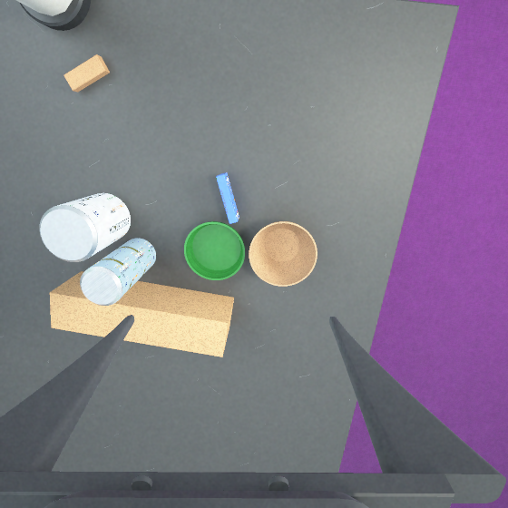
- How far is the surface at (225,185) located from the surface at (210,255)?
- 12.0cm
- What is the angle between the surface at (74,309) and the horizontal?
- 0°
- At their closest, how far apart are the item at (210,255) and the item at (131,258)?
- 5.1cm
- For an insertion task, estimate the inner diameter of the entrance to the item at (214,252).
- 8.7cm
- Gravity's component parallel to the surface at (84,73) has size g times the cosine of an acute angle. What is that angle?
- 90°
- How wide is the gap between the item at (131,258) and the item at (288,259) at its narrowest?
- 15.2cm
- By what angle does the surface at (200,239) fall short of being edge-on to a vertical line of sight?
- 90°
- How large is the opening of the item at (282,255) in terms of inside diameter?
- 9.2cm
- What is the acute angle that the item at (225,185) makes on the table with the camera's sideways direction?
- 75°
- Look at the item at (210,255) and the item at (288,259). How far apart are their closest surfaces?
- 1.4cm
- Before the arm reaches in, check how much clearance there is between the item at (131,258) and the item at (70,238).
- 1.1cm
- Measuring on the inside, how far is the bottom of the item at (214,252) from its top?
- 2.1cm
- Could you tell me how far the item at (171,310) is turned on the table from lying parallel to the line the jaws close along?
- 9°
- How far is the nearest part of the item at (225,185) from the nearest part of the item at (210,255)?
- 0.5cm
